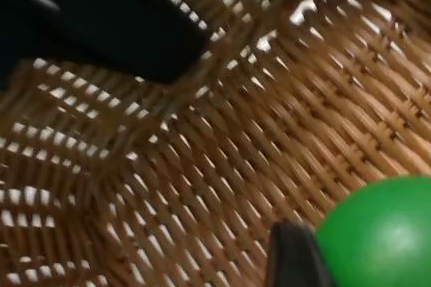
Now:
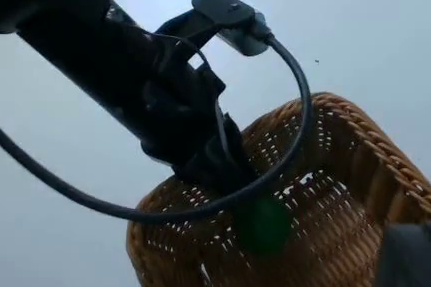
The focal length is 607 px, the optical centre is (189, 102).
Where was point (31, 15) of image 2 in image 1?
moved
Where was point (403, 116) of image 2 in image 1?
out of view
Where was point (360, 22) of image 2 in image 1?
out of view
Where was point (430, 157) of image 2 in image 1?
out of view
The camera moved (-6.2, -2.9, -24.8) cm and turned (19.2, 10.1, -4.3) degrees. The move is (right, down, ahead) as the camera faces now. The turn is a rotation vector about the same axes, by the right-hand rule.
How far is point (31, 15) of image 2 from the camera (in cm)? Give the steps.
In image 1: it moved, so can't triangulate
Depth by eye ≈ 32.2 cm
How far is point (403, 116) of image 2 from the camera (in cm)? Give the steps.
In image 1: out of view, so can't triangulate
Depth by eye ≈ 59.0 cm
